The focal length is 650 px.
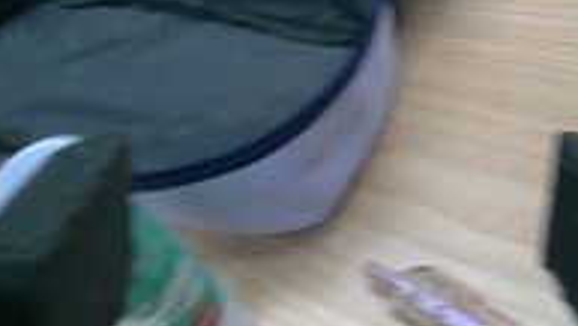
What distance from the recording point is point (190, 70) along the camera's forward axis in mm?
269

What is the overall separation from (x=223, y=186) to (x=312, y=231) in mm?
43

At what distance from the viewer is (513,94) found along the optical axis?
0.727 feet

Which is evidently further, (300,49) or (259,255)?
(300,49)

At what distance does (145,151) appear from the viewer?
0.247m

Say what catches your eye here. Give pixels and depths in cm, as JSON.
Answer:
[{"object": "bottle", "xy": [169, 294], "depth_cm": 16.3}]

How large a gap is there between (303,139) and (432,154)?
0.176 ft

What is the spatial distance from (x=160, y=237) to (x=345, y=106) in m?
0.070

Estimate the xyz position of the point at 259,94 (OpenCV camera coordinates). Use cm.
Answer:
(-1.1, -2.7, 24.9)

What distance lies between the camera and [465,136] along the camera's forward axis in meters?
0.219

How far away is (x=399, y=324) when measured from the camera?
19.2 cm

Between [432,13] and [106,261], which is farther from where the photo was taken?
[432,13]

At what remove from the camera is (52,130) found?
0.264m

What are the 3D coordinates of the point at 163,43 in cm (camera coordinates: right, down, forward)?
(-5.5, -5.3, 28.4)

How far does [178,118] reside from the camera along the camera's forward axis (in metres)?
0.253

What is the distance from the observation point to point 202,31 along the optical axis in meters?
0.281

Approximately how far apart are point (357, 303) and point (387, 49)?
0.084 meters
